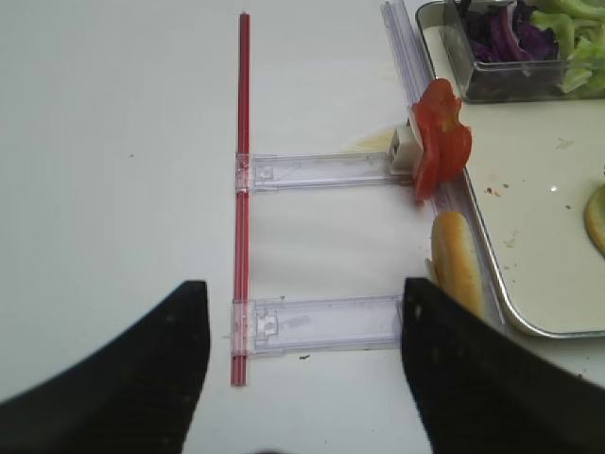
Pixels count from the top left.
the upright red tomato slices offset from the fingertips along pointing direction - 26 cm.
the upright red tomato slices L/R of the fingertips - Right.
